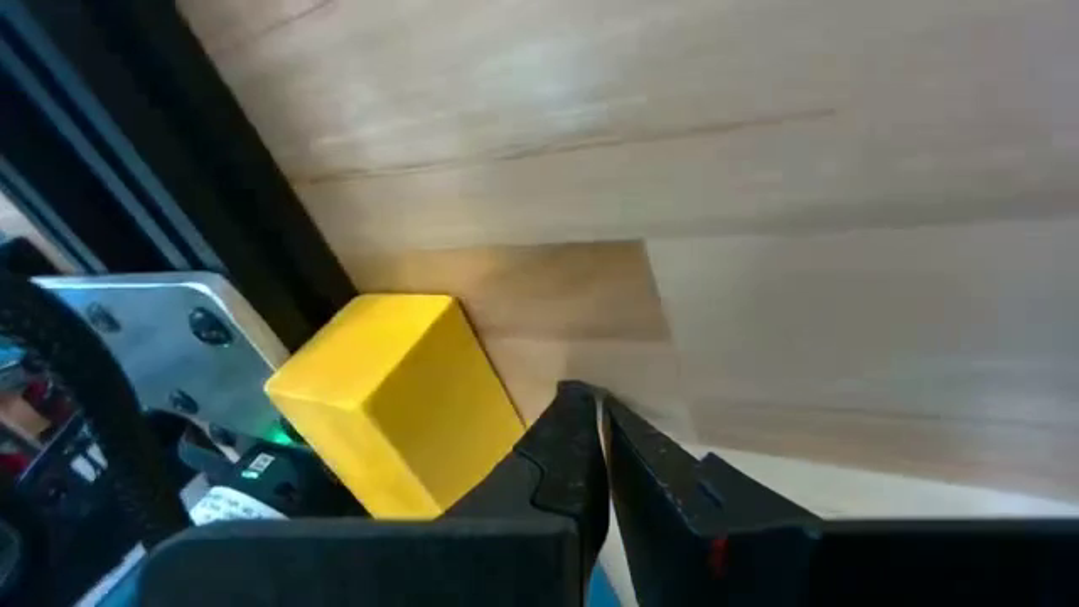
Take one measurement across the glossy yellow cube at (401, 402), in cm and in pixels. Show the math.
Physical span ≈ 3.9 cm
Opposite edges: (330, 466), (476, 337)
Apparent span = √((476 - 330)² + (466 - 337)²) = 195 px
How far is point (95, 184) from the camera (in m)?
0.125
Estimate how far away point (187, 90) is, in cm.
9.3
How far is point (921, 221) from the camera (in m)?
0.061
